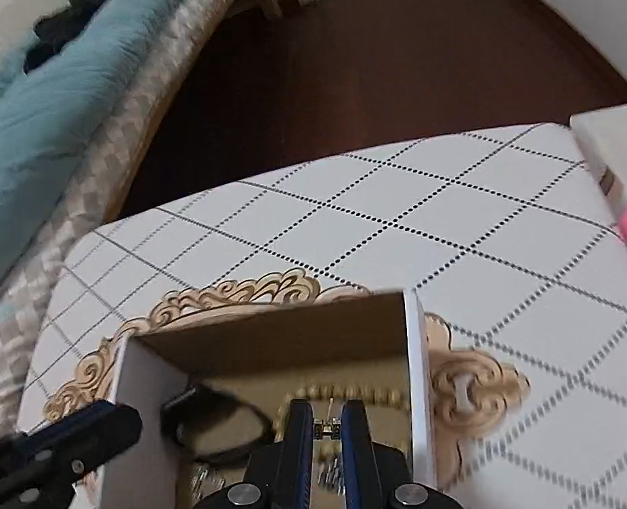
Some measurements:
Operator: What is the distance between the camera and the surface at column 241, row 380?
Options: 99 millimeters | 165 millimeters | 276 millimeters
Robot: 276 millimeters
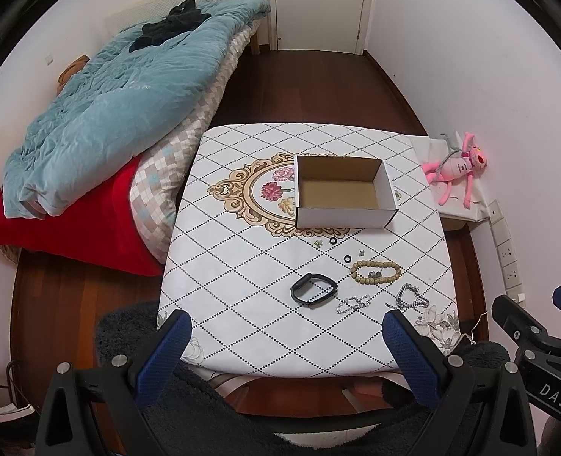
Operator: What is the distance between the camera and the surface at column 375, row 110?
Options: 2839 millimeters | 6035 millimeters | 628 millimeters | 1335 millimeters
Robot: 1335 millimeters
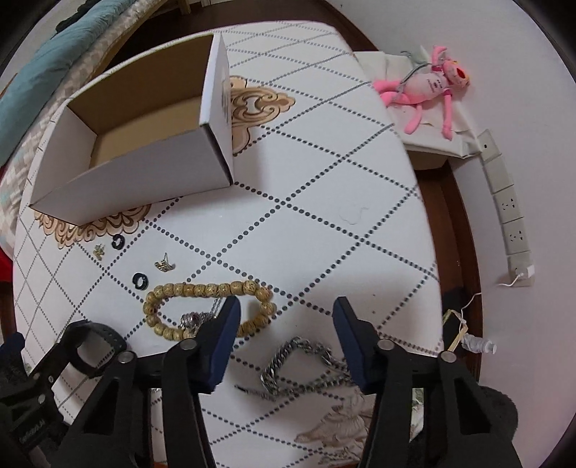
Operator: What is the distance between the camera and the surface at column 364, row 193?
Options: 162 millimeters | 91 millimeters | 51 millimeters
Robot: 162 millimeters
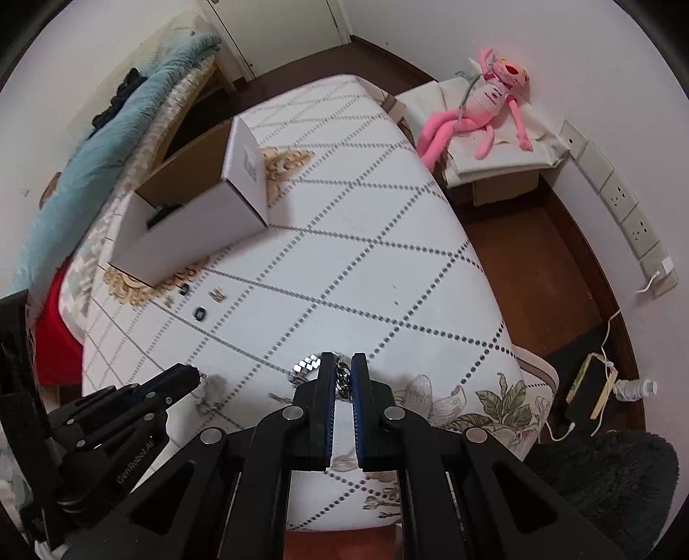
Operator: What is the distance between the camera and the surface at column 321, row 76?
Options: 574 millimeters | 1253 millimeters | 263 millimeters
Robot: 1253 millimeters
